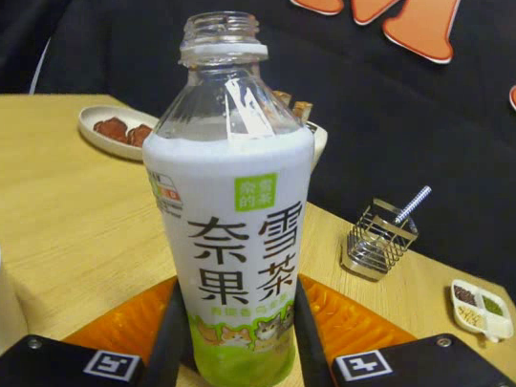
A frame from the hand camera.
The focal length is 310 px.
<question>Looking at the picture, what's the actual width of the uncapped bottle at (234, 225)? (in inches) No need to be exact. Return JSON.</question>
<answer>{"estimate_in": 2}</answer>
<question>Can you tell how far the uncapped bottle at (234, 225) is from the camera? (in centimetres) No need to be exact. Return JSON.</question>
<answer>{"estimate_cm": 9}</answer>
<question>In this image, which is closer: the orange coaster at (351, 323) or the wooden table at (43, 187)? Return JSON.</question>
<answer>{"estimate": "orange coaster"}</answer>
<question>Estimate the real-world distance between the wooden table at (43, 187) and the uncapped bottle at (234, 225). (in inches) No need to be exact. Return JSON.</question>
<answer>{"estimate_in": 11}</answer>
